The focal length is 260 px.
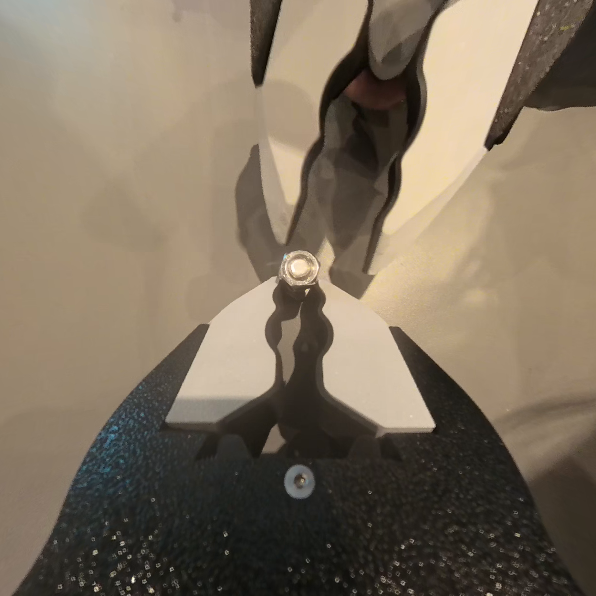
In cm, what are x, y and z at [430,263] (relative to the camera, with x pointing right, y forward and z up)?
(7.7, 15.2, 2.0)

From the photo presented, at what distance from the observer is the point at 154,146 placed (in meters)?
0.165

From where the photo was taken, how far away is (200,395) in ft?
0.228

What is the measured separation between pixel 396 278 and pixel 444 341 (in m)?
0.043

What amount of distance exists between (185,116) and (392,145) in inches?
5.31

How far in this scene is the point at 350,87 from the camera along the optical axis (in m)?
0.136

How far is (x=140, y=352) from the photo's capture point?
0.460 feet

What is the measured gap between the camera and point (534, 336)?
0.143m

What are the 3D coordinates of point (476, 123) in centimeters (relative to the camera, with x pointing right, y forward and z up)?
(5.7, 8.5, 5.6)

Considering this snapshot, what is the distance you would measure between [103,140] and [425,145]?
0.190 metres

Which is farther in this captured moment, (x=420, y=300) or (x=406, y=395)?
(x=420, y=300)

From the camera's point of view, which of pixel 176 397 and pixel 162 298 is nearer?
pixel 176 397

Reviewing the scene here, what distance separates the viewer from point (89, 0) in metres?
0.188

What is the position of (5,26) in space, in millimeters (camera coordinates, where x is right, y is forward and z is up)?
(-204, 183, 189)

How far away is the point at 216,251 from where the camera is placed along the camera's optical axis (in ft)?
0.499

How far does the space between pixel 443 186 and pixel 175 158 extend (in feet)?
0.507

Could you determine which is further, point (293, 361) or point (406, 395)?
point (293, 361)

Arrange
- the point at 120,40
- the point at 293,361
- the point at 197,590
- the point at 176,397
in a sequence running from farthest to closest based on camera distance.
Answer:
the point at 120,40 → the point at 293,361 → the point at 176,397 → the point at 197,590

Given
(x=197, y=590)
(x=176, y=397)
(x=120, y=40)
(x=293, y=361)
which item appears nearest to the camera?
(x=197, y=590)

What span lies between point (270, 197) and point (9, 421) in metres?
0.174

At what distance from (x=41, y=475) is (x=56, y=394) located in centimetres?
3.8

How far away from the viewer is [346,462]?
52mm

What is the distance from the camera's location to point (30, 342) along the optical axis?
14.0 cm
